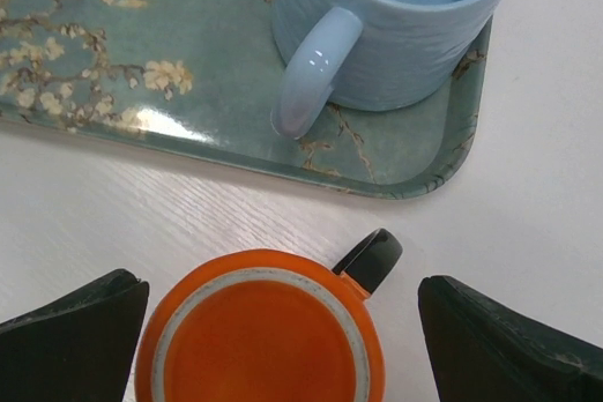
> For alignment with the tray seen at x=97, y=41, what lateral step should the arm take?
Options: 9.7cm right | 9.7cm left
9.7cm left
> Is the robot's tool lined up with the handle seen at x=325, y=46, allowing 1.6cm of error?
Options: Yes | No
No
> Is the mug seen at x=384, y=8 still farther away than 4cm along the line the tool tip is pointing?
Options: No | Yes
Yes
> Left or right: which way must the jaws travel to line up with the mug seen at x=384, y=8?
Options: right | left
right
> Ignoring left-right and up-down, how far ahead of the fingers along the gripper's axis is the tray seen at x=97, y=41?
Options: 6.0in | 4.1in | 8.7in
6.0in
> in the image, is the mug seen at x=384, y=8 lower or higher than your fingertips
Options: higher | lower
higher
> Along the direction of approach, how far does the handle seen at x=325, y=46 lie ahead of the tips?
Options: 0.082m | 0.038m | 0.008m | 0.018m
0.082m
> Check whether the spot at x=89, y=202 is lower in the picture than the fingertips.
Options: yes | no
no
